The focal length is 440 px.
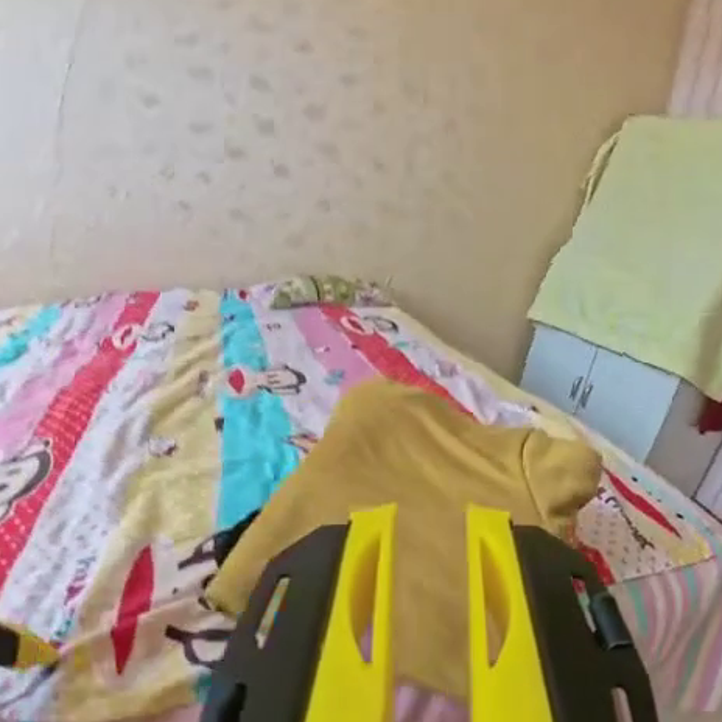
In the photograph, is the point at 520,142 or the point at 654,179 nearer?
the point at 654,179

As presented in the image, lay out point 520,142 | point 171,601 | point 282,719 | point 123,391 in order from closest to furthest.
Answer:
point 282,719, point 171,601, point 123,391, point 520,142

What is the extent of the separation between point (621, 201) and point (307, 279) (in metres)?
1.299

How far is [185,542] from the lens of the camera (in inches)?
17.91

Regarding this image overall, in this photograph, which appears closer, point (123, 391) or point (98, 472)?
point (98, 472)

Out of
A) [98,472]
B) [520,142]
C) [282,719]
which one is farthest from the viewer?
[520,142]

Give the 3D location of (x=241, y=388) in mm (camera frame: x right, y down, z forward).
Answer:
(-240, 46, 888)

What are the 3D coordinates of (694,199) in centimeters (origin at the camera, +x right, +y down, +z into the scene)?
(114.3, -69.9, 132.2)

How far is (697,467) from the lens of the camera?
157.1cm

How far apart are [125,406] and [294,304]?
2.811 ft

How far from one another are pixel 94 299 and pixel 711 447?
2600 millimetres

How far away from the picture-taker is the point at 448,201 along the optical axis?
1871mm

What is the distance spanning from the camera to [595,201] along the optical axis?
1.786 m

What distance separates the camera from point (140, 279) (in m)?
1.662

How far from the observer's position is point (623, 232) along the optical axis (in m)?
1.637

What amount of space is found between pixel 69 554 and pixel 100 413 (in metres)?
0.377

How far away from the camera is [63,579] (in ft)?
1.211

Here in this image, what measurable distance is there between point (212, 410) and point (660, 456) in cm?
162.9

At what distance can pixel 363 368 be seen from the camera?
41.11 inches

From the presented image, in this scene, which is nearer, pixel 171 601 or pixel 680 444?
pixel 171 601

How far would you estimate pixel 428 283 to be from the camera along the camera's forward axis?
1983 mm

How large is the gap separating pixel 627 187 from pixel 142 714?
2126 mm

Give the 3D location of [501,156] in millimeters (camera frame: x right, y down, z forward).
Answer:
(566, -930, 1840)
